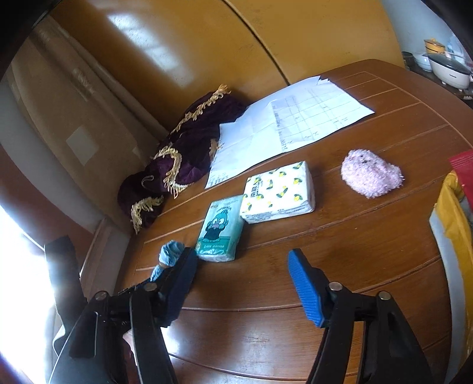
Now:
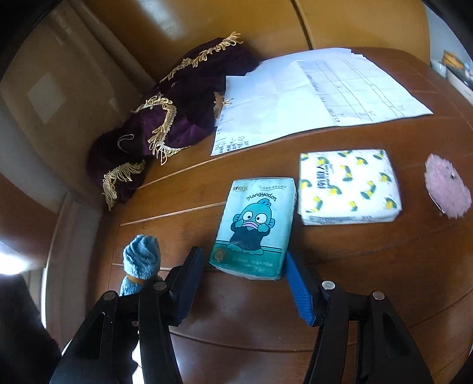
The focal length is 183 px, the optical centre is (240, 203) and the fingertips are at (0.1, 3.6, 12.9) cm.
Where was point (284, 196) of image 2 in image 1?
[235, 206]
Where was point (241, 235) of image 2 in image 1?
[210, 232]
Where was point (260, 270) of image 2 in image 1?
[217, 250]
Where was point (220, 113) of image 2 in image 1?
[214, 156]
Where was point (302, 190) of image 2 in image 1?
[243, 200]
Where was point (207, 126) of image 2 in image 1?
[203, 168]
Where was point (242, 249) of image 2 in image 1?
[209, 240]
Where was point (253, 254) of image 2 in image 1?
[214, 242]
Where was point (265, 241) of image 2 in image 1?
[221, 233]
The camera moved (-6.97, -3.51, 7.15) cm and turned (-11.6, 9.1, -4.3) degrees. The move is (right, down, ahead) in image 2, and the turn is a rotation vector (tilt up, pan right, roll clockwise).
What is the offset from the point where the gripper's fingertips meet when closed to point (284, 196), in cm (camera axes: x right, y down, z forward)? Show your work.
Same point in image 1: (235, 206)
Lens distortion: small
Corrected for the turn = (235, 206) rotated by (11.6, -9.1, 4.3) degrees = (206, 167)
Disparity in x = 206 − 284 = -78 px
Pixels from centre = 206 − 240 = -34 px
Depth = (focal length × move right − pixels from centre × move ahead) / disparity = (183 × (-6.97) − (-34) × 7.15) / (-78) = (-1275.51 − (-243.1)) / (-78) = -1032.41 / (-78) = 13.2 cm
Right of the camera = (x − centre x) × depth / focal length = (284 − 240) × 13.2 / 183 = 3.2 cm
Down from the camera = (y − centre y) × depth / focal length = (196 − 203) × 13.2 / 183 = -0.5 cm
From the fingertips = (right, down, depth) − fingertips = (3.2, -0.5, 13.2) − (0.1, 3.6, 12.9) = (3.1, -4.1, 0.3) cm
Between the fingers? no
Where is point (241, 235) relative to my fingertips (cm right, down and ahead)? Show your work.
Same point in image 1: (210, 232)
Lens distortion: small
Corrected for the turn = (210, 232) rotated by (11.6, -9.1, 4.3) degrees = (179, 192)
Disparity in x = 179 − 241 = -62 px
Pixels from centre = 179 − 240 = -61 px
Depth = (focal length × move right − pixels from centre × move ahead) / disparity = (183 × (-6.97) − (-61) × 7.15) / (-62) = (-1275.51 − (-436.15)) / (-62) = -839.36 / (-62) = 13.5 cm
Right of the camera = (x − centre x) × depth / focal length = (241 − 240) × 13.5 / 183 = 0.1 cm
Down from the camera = (y − centre y) × depth / focal length = (235 − 203) × 13.5 / 183 = 2.4 cm
From the fingertips = (right, down, depth) − fingertips = (0.1, 2.4, 13.5) − (0.1, 3.6, 12.9) = (0.0, -1.2, 0.6) cm
Between the fingers? maybe
